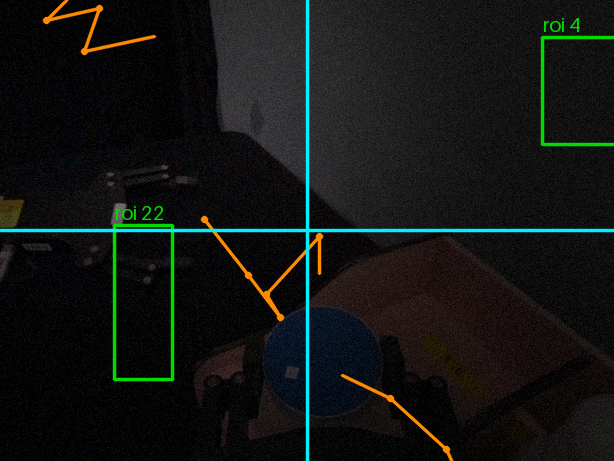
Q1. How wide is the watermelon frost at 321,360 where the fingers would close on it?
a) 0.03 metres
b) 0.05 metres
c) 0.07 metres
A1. b

